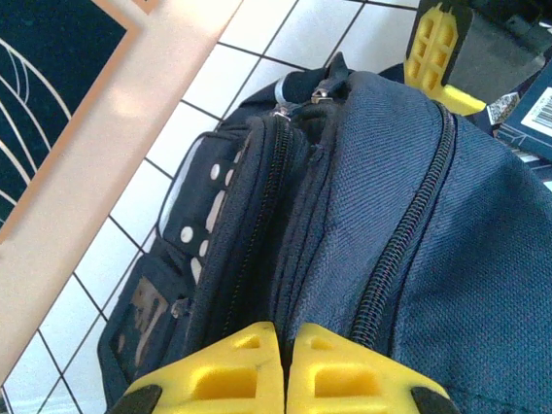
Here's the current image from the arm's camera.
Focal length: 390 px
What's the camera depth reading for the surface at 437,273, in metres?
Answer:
roughly 0.123 m
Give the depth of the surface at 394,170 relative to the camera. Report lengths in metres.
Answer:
roughly 0.118 m
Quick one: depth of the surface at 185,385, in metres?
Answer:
roughly 0.065 m
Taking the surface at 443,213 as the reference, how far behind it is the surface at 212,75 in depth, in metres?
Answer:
roughly 0.414 m
